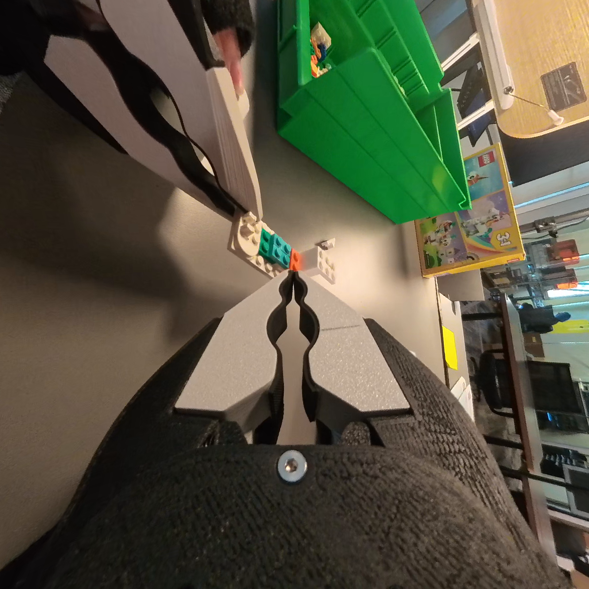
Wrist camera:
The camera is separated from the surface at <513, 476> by 1.605 metres.
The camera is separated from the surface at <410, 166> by 0.269 metres.
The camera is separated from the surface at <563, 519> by 3.172 metres.
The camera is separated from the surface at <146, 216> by 0.146 metres.
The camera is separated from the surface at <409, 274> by 0.421 metres.
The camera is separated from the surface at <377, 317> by 0.317 metres.
